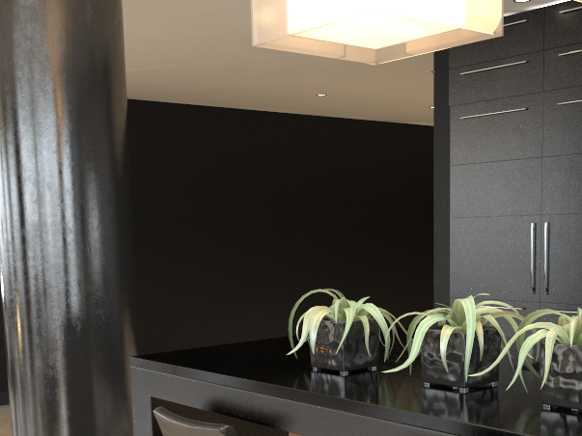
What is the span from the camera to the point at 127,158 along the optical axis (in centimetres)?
415

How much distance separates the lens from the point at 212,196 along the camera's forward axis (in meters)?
8.90

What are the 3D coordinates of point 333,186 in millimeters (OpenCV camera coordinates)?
(489, -349, 9982)

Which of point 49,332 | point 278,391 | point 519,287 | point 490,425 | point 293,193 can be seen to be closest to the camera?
point 490,425

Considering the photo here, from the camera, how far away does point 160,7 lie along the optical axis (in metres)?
5.06

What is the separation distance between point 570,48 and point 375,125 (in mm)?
5401

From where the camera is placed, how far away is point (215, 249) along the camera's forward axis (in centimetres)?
890

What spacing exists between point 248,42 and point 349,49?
3105 millimetres

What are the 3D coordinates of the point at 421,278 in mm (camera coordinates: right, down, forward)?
(1671, 772, 10932)

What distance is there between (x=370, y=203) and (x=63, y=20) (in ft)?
22.7

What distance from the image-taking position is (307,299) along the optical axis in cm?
969

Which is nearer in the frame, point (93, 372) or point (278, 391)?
point (278, 391)

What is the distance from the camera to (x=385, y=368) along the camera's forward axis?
2.44 metres

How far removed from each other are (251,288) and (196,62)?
3174 mm

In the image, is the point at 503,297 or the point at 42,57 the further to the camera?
the point at 503,297

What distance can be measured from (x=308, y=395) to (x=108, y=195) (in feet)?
6.72

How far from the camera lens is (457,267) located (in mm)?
5680

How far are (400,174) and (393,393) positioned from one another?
8.75 metres

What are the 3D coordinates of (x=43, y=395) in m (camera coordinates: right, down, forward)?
(-1.08, 0.77, 3.65)

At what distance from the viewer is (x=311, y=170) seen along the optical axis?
32.0 feet

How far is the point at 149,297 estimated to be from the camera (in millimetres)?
8365

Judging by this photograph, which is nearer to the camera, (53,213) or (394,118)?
(53,213)

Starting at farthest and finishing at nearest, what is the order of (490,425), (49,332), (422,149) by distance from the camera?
(422,149)
(49,332)
(490,425)
